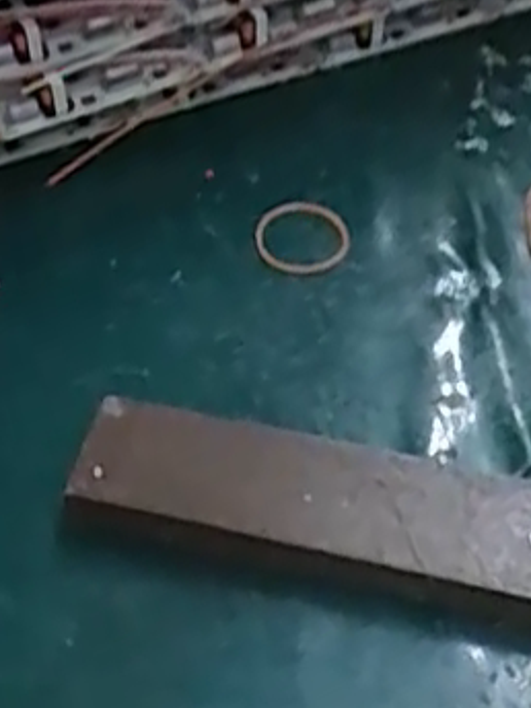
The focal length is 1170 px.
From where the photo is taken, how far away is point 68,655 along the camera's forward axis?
286 millimetres

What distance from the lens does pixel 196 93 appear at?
1.335ft

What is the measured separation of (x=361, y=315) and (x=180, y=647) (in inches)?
4.69

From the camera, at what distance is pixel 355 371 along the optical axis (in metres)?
0.344

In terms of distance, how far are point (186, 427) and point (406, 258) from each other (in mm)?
97

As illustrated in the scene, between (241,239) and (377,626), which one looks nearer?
(377,626)

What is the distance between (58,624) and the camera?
0.957 ft

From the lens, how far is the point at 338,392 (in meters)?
0.339

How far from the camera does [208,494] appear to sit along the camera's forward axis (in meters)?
0.299

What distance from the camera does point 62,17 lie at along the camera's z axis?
382 millimetres

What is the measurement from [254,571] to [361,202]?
14.0cm

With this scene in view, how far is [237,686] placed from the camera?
0.280 metres

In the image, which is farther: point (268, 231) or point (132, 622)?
point (268, 231)

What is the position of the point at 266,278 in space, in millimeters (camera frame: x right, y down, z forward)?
(0, -23, 365)

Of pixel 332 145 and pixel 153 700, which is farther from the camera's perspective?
pixel 332 145

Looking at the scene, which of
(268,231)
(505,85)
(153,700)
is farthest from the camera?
(505,85)

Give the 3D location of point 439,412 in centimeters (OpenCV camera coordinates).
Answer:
(4.8, 1.7, 33.3)

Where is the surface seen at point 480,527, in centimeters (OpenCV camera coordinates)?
(5.2, 4.3, 29.2)

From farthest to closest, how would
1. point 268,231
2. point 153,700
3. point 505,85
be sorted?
point 505,85, point 268,231, point 153,700

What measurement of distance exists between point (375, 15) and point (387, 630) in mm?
229

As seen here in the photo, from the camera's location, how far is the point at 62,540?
0.305 meters

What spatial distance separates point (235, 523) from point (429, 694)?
62 mm

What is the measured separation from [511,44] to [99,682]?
275 mm
